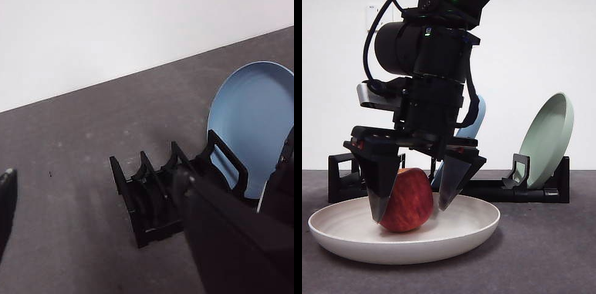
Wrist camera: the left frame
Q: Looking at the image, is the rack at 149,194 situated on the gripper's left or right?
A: Right
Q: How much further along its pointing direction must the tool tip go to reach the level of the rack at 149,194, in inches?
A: About 14.0 in
